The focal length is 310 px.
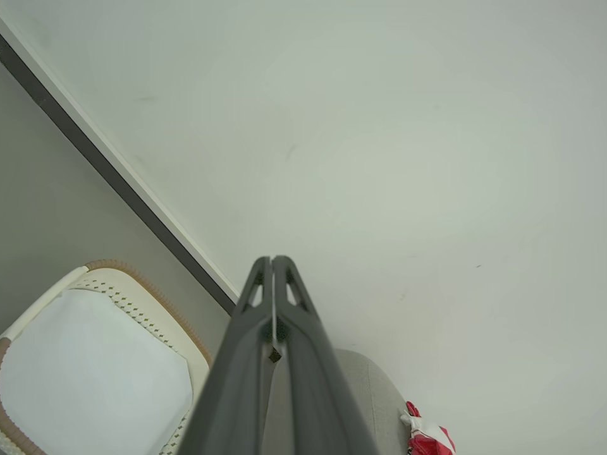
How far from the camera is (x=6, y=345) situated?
0.24m

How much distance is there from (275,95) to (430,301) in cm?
57.3

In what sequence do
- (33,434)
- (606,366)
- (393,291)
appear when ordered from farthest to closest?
(606,366), (393,291), (33,434)

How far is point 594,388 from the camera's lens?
87.8 centimetres

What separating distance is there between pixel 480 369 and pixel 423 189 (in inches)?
23.36

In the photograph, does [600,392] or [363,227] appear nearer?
[363,227]

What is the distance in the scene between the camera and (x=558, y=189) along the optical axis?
1.918 ft

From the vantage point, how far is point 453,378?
903 millimetres

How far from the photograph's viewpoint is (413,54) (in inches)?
18.91

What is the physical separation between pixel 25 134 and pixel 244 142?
1.275 feet

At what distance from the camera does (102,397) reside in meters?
0.38

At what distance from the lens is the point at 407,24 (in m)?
0.46

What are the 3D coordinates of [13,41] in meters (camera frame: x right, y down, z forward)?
(-0.491, -0.321, 0.459)

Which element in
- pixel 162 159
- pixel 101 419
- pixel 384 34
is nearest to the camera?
pixel 101 419

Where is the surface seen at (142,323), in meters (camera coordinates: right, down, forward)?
(-0.259, 0.155, 0.463)

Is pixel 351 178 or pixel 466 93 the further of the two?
pixel 351 178

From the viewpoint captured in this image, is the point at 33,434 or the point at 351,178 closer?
the point at 33,434

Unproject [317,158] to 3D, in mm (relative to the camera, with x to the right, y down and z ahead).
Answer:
(24, -125, 574)

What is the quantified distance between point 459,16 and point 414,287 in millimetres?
514

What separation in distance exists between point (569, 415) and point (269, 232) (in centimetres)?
108.1

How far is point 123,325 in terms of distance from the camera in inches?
17.40

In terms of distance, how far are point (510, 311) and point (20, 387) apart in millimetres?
920

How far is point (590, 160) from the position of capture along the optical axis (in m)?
0.55
